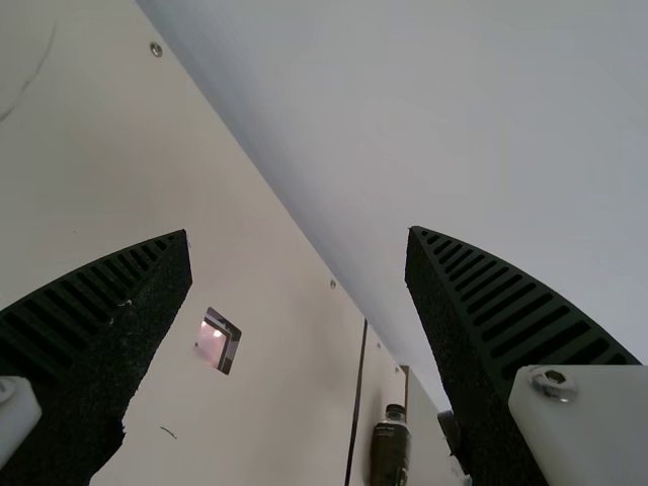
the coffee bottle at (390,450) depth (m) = 0.695
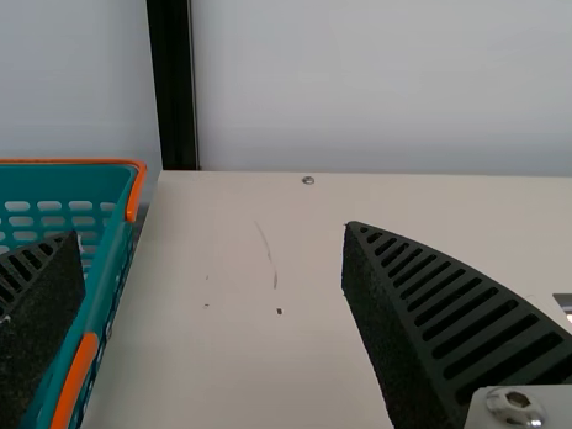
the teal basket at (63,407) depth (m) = 0.238
